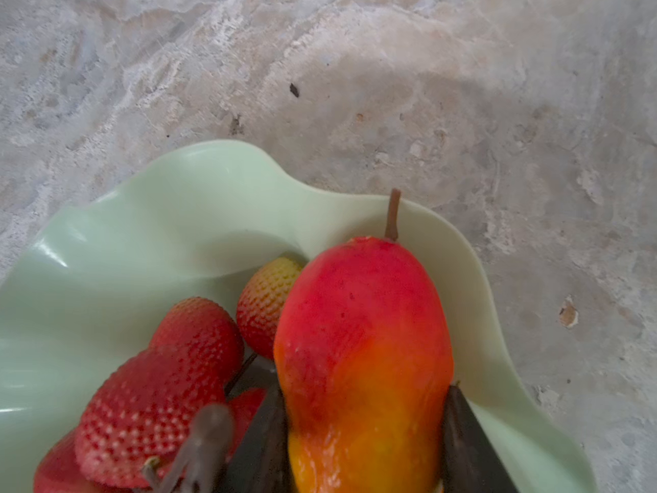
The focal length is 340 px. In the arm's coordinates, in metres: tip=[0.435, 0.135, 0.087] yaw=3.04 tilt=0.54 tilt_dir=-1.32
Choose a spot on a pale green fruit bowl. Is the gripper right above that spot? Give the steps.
Pale green fruit bowl: pixel (175, 238)
Where the gripper would land: (370, 408)
Gap right in the picture ≈ -0.087 m
Gap up in the picture ≈ 0.041 m
Picture right, in the arm's axes = (cos(yaw), sin(yaw)) = (cos(3.04), sin(3.04)) = (-0.995, 0.101)
Picture up, in the arm's axes = (-sin(yaw), cos(yaw)) = (-0.101, -0.995)
Move = gap right * picture right + gap up * picture up = -0.087 * (-0.995, 0.101) + 0.041 * (-0.101, -0.995) = (0.082, -0.050) m
Goal = tip + move = (0.435, 0.135) + (0.082, -0.050) = (0.517, 0.085) m
Distance to move = sqrt(0.082^2 + (-0.050)^2) = 0.096 m
Lined up (within 0.02 m)? 0.096 >= 0.02, so no
